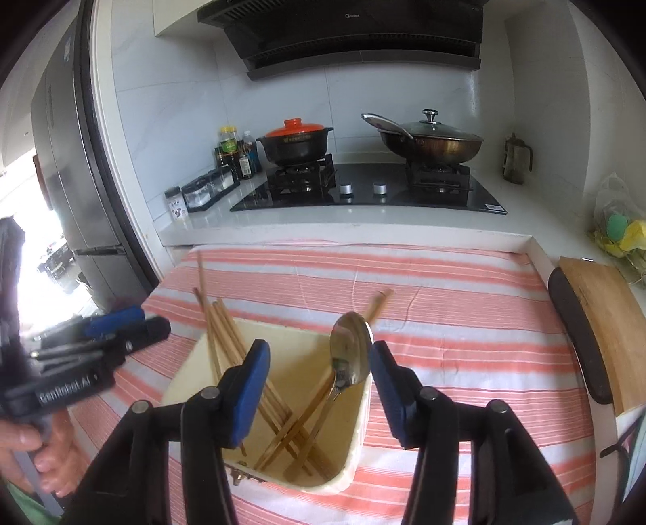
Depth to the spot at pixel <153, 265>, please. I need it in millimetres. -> about 684 mm
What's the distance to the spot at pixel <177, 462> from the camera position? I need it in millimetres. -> about 214 mm
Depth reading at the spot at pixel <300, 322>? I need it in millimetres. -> about 385 mm
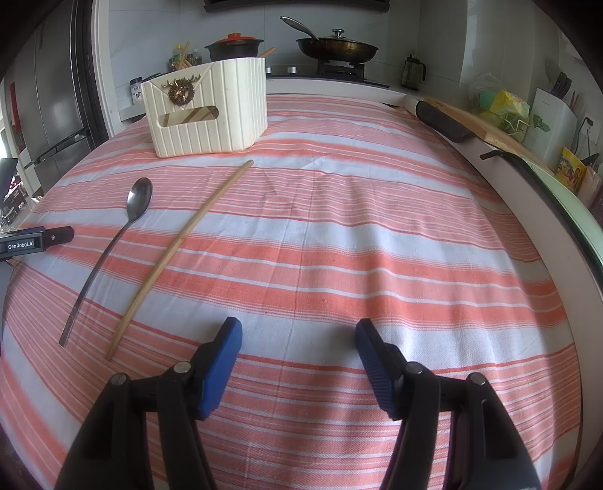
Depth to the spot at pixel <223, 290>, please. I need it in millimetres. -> about 138 mm
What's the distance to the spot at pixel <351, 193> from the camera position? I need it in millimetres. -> about 206 mm
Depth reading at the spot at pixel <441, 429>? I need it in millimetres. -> about 79 mm
